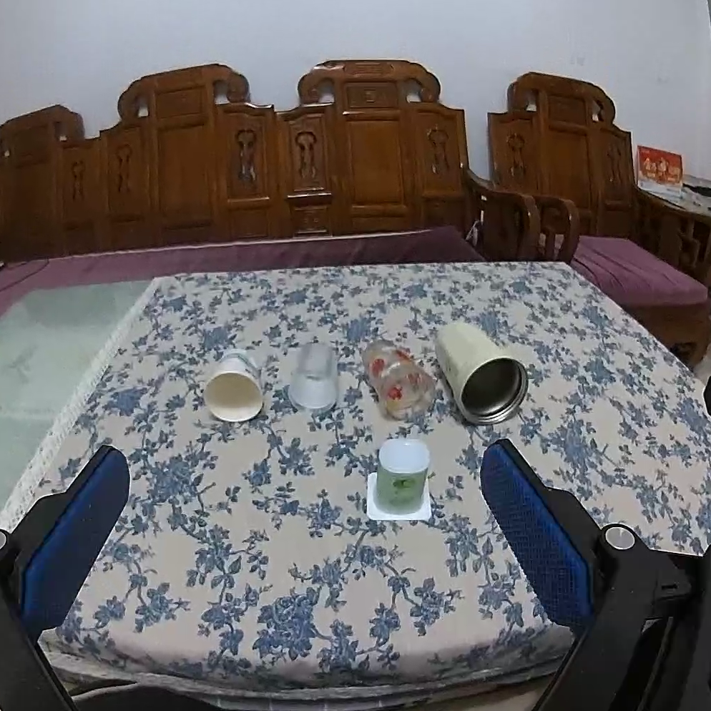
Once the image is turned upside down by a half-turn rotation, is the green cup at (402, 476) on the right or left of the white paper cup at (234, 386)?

Left.

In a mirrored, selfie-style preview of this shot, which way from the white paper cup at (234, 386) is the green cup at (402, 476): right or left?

Left.

